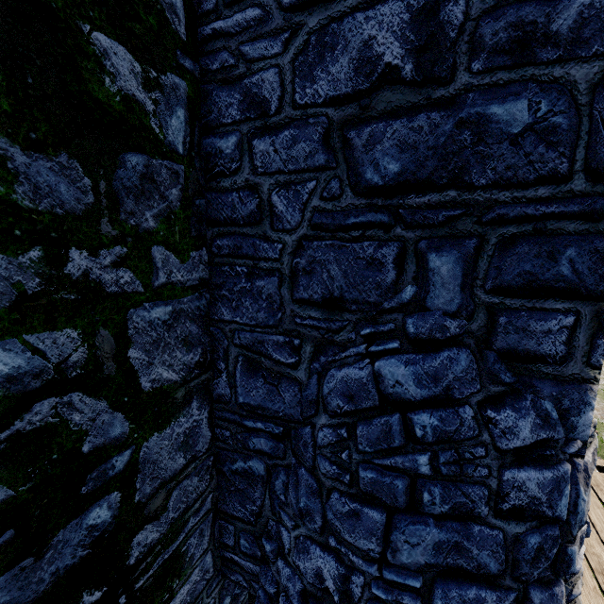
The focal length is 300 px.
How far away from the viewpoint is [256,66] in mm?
2293

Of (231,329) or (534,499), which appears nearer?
(534,499)

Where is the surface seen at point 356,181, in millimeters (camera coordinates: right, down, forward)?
(381, -846, 2123)

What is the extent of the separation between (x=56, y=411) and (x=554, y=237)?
9.90 feet

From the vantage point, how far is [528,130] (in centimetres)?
170

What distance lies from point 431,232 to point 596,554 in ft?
15.8

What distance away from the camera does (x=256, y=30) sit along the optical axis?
225 centimetres

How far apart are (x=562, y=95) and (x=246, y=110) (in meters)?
2.03

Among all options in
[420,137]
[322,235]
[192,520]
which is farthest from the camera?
[192,520]

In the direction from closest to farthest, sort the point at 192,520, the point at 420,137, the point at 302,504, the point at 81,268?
the point at 81,268 < the point at 420,137 < the point at 302,504 < the point at 192,520

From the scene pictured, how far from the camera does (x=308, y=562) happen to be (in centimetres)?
249

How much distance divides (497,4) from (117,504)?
12.9ft

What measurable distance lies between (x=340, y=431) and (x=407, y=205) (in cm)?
168

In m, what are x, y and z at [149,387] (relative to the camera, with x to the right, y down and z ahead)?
(-1.16, 0.65, 2.30)

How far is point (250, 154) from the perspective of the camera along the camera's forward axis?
2.42 meters

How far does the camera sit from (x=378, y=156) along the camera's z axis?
2037 mm

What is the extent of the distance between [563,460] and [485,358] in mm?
769

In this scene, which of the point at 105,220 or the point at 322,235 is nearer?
the point at 105,220

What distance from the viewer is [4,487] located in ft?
5.05

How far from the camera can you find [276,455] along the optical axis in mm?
2783

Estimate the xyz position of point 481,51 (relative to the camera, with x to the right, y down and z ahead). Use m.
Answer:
(1.03, -1.43, 1.73)

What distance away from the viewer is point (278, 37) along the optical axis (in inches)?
86.2

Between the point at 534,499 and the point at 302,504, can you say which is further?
the point at 302,504
